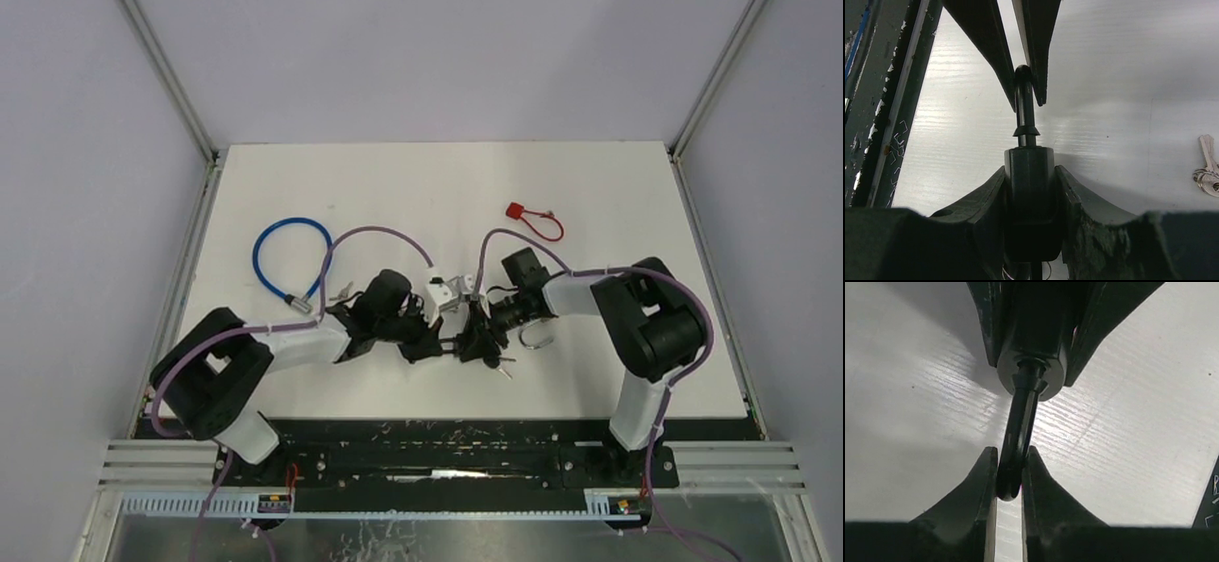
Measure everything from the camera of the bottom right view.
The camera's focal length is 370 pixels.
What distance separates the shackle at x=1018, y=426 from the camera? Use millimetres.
roughly 125 millimetres
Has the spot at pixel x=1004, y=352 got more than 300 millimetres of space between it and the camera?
no
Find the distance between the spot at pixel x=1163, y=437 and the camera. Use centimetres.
roughly 20.1 centimetres
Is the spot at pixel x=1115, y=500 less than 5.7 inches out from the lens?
no
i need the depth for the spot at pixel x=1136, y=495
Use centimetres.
roughly 19.7 centimetres
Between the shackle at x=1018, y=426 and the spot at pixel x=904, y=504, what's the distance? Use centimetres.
roughly 7.4 centimetres
